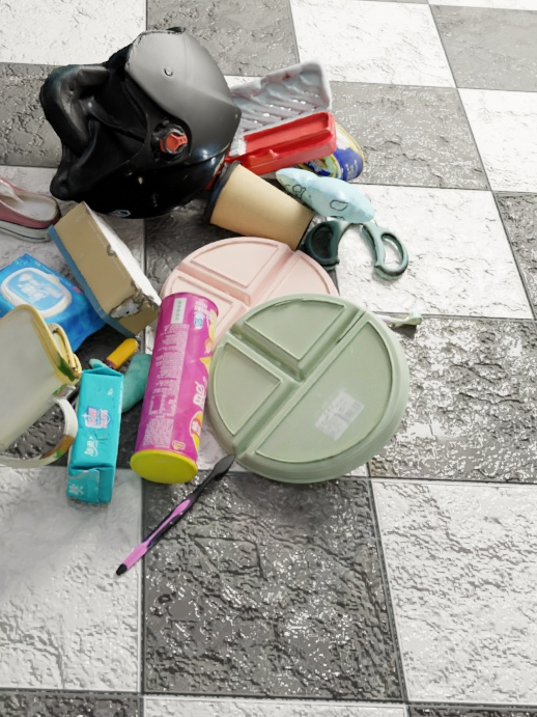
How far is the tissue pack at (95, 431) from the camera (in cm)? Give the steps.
Edge pixels: (102, 361), (81, 502)
Actual size across the view ≈ 14.9 cm
Apparent size = √((102 - 81)² + (502 - 361)²) = 143 px
Focal length ≈ 950 px
Depth = focal length · actual size / apparent size = 950 · 14.9 / 143 = 99.0 cm
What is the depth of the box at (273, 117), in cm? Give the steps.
Edge pixels: (280, 69), (280, 169)
Actual size across the view ≈ 13.8 cm
Apparent size = 169 - 69 = 100 px
Depth = focal length · actual size / apparent size = 950 · 13.8 / 100 = 131.1 cm
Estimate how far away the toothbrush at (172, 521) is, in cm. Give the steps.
Edge pixels: (115, 573), (233, 456)
Actual size across the view ≈ 17.5 cm
Apparent size = √((233 - 115)² + (573 - 456)²) = 166 px
Depth = focal length · actual size / apparent size = 950 · 17.5 / 166 = 100.2 cm
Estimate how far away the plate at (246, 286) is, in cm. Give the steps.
Edge pixels: (161, 294), (337, 288)
Actual size across the view ≈ 21.6 cm
Apparent size = √((337 - 161)² + (294 - 288)²) = 176 px
Depth = focal length · actual size / apparent size = 950 · 21.6 / 176 = 116.6 cm
